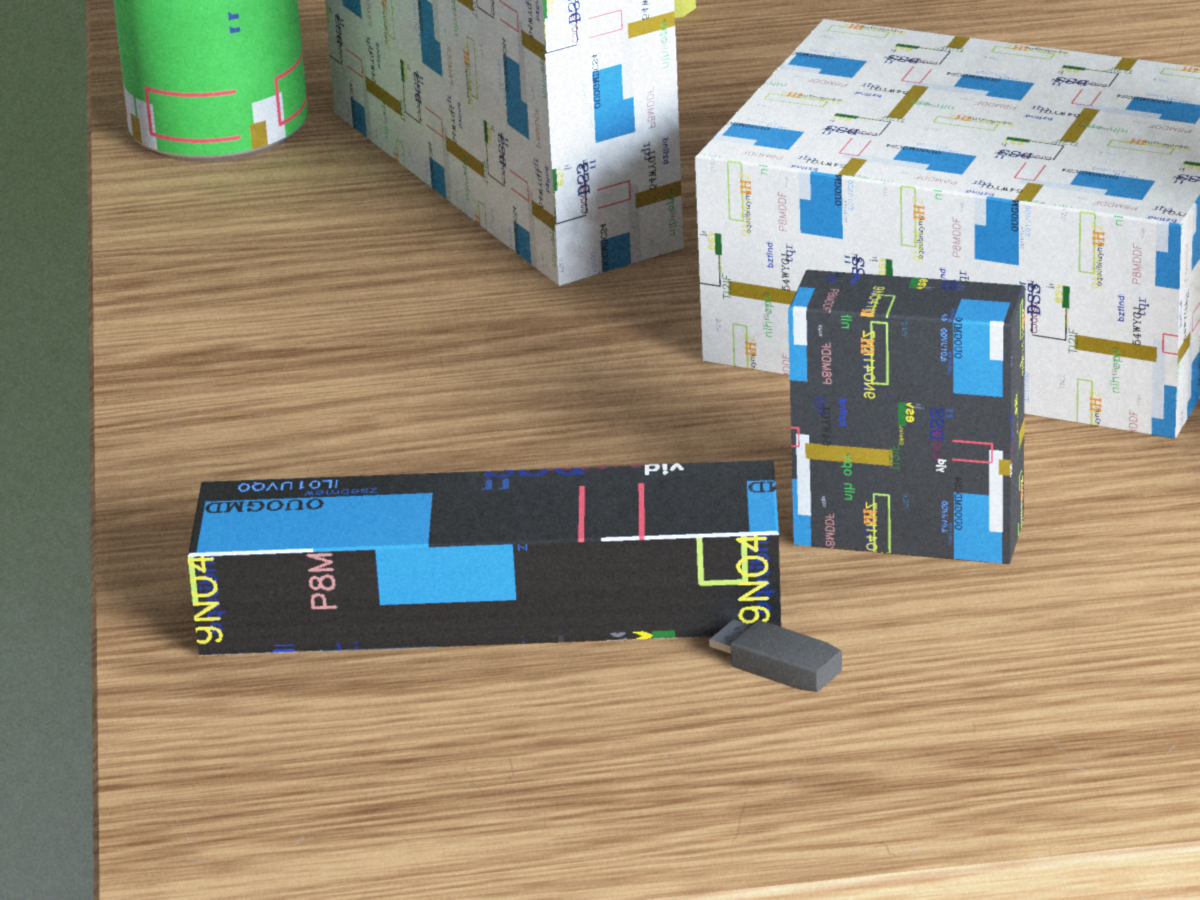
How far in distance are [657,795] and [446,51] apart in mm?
423

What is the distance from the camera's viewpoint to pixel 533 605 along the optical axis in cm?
127.7

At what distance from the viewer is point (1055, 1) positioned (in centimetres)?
171.8

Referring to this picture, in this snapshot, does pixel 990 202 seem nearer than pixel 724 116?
Yes

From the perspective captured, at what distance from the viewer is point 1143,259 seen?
4.438 ft

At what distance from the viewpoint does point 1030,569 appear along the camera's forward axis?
1.311m

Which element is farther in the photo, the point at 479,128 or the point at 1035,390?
the point at 479,128

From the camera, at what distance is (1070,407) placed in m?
1.392

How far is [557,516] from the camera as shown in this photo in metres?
1.279

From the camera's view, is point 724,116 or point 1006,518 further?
point 724,116

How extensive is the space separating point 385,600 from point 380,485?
4.4cm

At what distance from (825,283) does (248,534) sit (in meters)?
0.205

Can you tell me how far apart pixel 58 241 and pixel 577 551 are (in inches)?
73.73

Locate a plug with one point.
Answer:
(779, 654)

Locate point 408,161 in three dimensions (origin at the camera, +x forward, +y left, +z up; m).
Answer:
(1.596, 0.077, 0.116)

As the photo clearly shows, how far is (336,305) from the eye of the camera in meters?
1.500

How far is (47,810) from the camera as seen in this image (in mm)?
2405

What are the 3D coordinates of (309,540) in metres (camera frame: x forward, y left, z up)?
(1.273, 0.093, -0.029)
